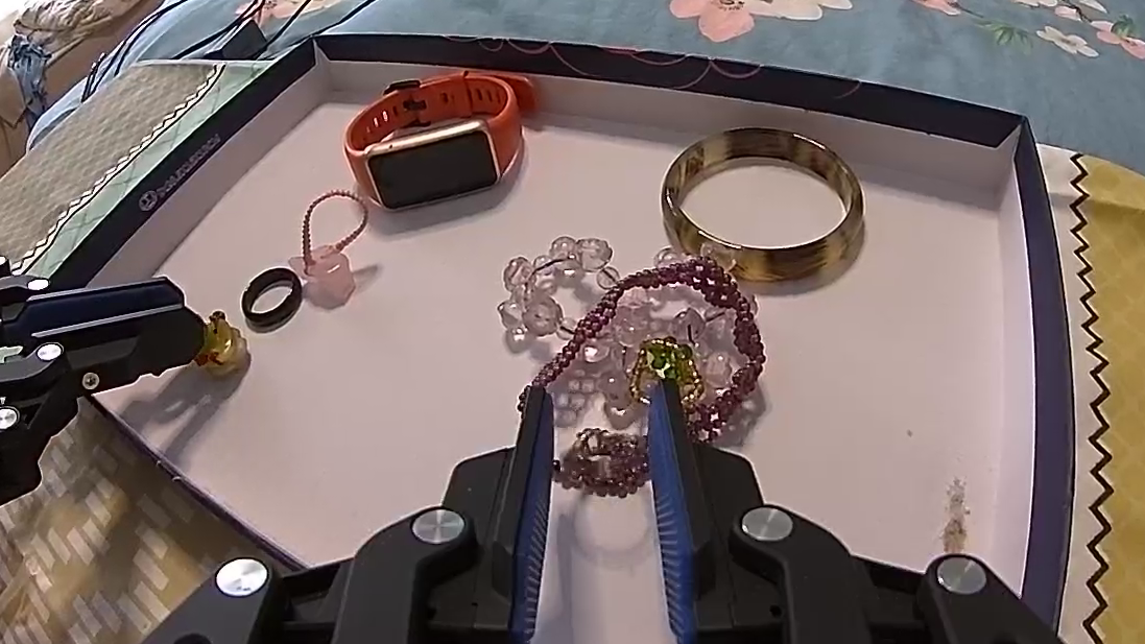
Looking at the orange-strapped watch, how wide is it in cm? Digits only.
6.1
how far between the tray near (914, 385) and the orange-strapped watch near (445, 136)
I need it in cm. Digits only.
15.9
